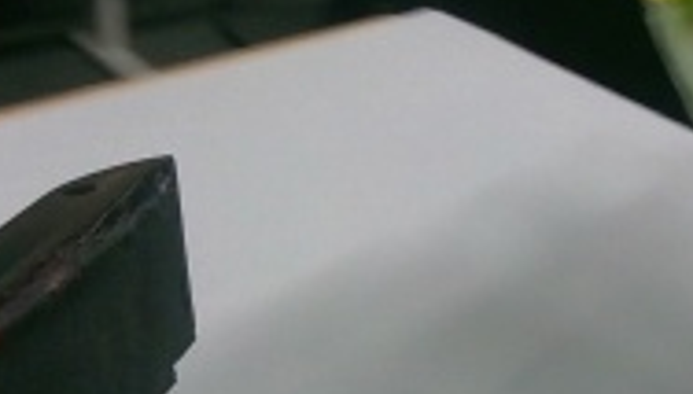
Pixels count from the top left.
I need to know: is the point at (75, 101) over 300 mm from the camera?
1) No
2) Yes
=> 2
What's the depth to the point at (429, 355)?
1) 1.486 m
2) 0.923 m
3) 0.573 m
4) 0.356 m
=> 4
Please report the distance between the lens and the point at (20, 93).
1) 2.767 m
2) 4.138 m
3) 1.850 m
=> 3
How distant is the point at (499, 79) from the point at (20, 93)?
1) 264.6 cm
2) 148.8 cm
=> 2
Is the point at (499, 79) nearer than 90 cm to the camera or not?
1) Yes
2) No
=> 1
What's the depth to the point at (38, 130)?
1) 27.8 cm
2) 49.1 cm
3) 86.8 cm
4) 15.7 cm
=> 2
